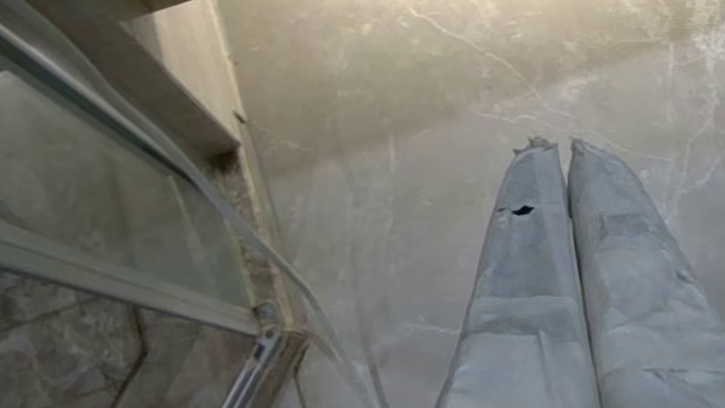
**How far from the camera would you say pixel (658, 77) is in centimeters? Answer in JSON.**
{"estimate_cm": 72.0}

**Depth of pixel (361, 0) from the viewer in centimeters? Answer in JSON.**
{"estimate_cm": 79.1}

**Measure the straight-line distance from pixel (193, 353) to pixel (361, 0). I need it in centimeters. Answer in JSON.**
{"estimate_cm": 36.8}

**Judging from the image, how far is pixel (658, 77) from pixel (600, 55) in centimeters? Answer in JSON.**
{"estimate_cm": 6.0}

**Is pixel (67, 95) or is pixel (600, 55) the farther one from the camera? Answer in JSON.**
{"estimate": "pixel (600, 55)"}

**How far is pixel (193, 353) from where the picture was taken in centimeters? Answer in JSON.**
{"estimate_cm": 69.2}

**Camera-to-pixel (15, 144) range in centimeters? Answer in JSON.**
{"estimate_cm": 40.7}

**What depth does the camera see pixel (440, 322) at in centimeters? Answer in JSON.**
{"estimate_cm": 69.4}

